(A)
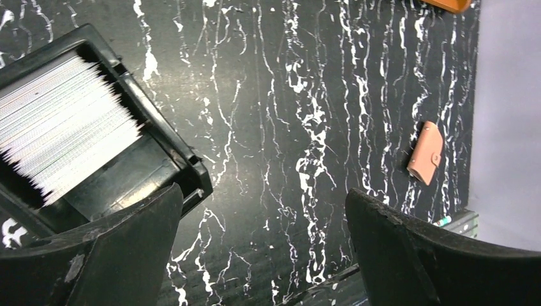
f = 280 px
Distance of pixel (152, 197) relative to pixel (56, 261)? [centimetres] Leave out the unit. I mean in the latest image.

5.8

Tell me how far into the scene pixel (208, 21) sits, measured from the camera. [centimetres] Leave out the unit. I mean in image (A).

30.5

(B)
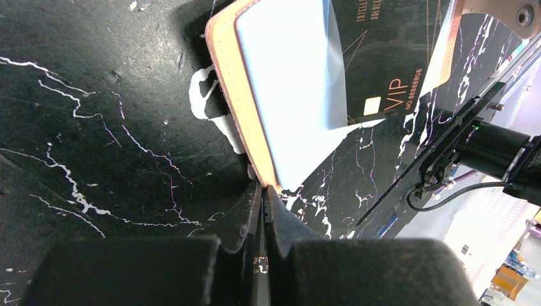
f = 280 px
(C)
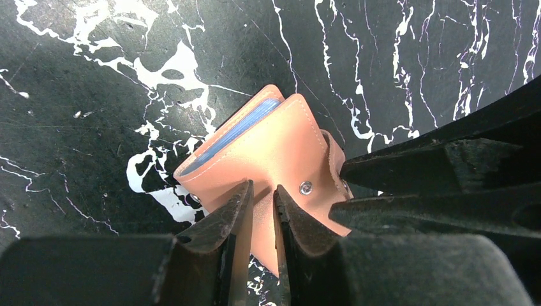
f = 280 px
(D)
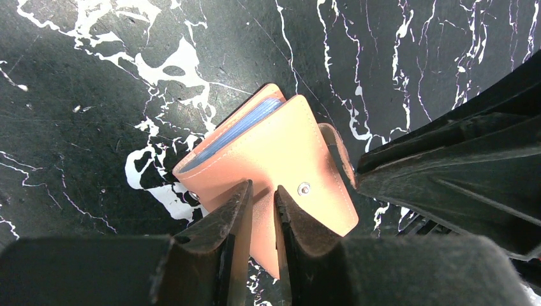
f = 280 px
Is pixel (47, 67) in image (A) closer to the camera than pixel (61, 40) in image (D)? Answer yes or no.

No.

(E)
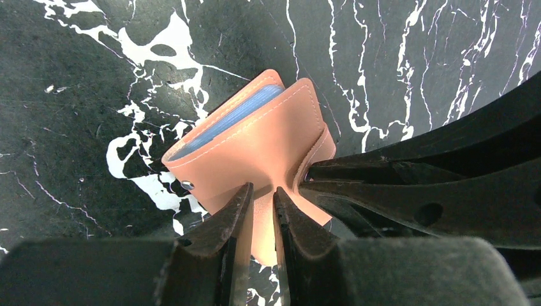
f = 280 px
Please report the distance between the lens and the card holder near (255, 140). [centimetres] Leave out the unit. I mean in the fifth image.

13.5

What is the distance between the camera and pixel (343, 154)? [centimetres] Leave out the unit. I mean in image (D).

17.4

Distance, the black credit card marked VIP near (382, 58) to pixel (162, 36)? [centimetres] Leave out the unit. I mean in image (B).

10.4

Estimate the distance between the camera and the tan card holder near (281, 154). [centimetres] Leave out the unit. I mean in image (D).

15.2

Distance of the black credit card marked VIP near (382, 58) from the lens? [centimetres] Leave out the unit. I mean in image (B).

13.7

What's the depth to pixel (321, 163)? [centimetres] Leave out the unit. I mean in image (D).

16.6

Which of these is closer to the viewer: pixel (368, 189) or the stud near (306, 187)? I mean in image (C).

stud near (306, 187)

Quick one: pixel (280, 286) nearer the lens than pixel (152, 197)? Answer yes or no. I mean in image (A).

No.

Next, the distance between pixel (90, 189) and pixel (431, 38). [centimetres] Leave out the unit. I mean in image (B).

16.2

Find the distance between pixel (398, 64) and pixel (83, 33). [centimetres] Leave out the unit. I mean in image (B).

13.5

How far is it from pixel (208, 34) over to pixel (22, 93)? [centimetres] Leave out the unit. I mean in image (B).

5.5

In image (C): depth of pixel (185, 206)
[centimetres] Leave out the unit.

15.1

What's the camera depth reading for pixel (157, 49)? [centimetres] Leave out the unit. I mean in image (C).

12.1

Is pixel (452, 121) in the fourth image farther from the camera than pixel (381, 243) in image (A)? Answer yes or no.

Yes.

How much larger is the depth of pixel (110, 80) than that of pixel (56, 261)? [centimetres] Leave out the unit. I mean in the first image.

15.5

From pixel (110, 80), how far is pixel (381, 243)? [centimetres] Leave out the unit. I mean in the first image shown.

22.1

